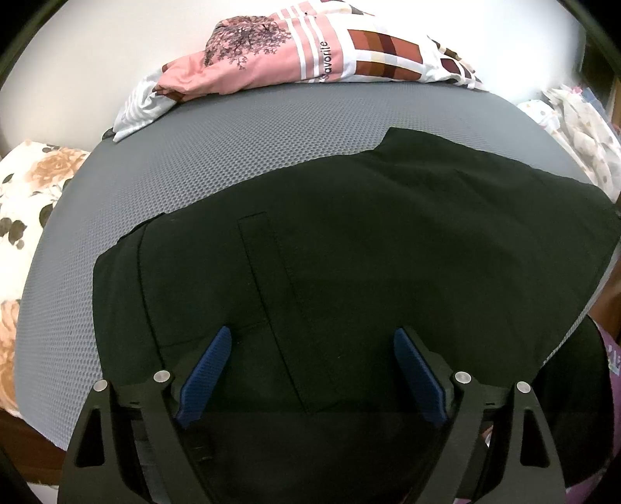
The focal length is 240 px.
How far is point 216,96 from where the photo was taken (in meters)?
0.334

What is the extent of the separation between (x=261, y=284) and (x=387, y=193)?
109 millimetres

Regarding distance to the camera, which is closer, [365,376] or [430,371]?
[430,371]

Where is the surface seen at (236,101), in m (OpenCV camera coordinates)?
(-0.121, -0.260, 0.307)

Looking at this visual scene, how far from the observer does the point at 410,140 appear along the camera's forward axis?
20.8cm

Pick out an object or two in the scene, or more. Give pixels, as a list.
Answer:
- grey mesh mattress (217, 147)
- floral pillow (23, 202)

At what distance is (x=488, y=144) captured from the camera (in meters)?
0.228

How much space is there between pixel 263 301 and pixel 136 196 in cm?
20.4

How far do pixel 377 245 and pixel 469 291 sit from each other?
6.3cm

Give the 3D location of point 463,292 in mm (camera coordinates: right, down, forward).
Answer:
(87, 18, 116)

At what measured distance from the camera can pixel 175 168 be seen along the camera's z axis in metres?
0.216

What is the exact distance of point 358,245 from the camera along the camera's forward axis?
13.1 centimetres

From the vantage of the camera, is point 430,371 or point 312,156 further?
point 312,156

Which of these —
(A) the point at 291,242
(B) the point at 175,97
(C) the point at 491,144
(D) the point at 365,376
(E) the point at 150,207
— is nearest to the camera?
(D) the point at 365,376

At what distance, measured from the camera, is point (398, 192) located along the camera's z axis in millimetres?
162

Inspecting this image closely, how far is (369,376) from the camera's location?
3.91 inches

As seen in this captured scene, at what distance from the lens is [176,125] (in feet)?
0.941

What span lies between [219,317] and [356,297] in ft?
0.230
